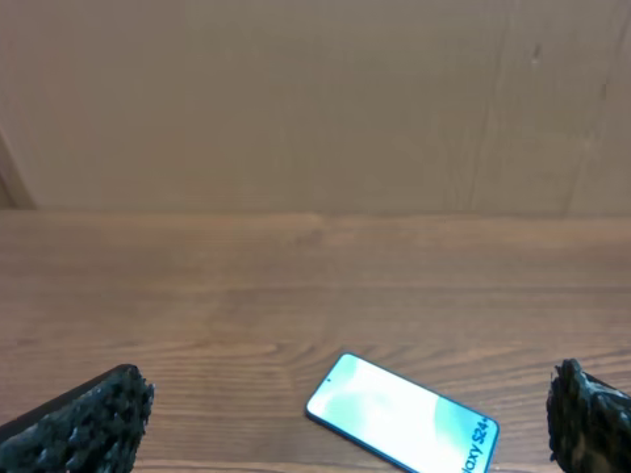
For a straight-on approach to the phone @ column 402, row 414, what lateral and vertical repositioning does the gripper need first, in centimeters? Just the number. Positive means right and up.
(4.2, -23.0)
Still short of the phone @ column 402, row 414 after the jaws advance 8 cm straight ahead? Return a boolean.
true
